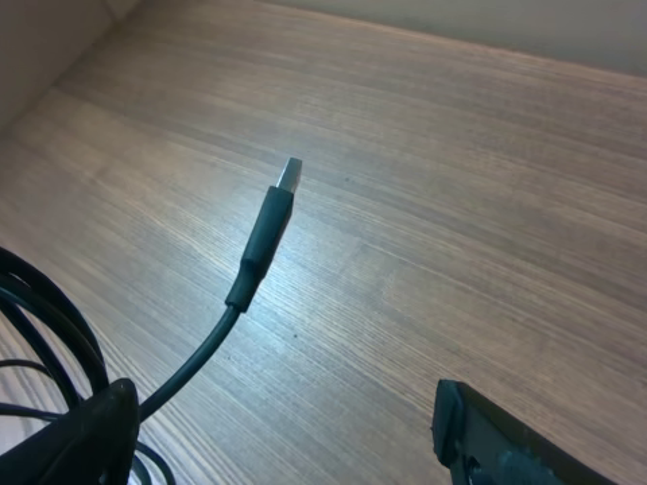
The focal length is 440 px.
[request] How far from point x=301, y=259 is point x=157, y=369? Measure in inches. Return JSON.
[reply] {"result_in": 6.8}
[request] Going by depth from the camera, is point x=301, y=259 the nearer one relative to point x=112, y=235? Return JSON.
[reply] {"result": true}
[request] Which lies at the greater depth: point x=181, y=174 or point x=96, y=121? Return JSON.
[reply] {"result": "point x=96, y=121"}
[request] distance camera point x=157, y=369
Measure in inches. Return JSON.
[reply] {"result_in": 15.9}
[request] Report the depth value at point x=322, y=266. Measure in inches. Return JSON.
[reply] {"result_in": 16.5}
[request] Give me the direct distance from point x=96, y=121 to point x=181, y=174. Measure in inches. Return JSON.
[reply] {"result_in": 8.2}
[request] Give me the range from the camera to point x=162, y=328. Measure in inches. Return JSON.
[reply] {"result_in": 16.7}
